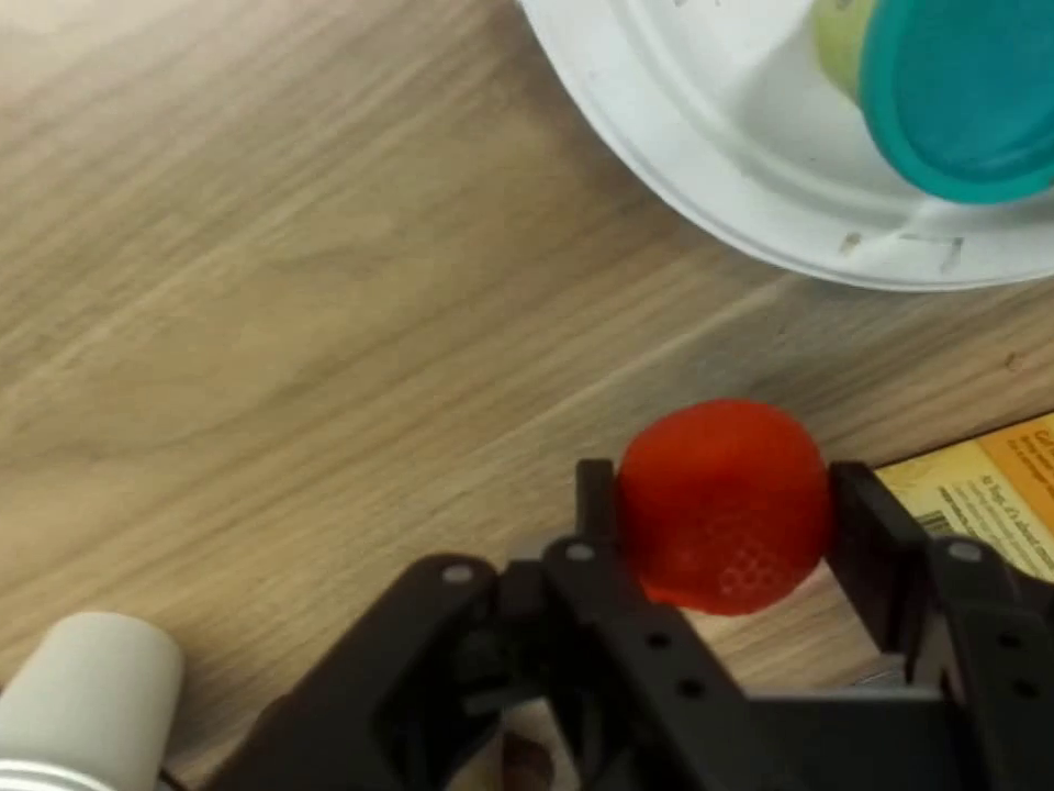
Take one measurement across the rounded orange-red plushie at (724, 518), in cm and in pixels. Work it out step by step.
Real span ≈ 4.3 cm
Edge pixels: (724, 399), (724, 615)
Span in pixels = 615 − 399 = 216 px
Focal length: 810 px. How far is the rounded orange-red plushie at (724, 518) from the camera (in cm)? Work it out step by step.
Distance from the camera = focal length × real span ÷ span in pixels = 810 × 4.3 ÷ 216 = 16.1 cm
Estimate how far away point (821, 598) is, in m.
0.285
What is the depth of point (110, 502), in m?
0.243
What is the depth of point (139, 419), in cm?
22.8
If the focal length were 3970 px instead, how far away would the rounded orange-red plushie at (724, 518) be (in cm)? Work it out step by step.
Distance from the camera = focal length × real span ÷ span in pixels = 3970 × 4.3 ÷ 216 = 79.0 cm
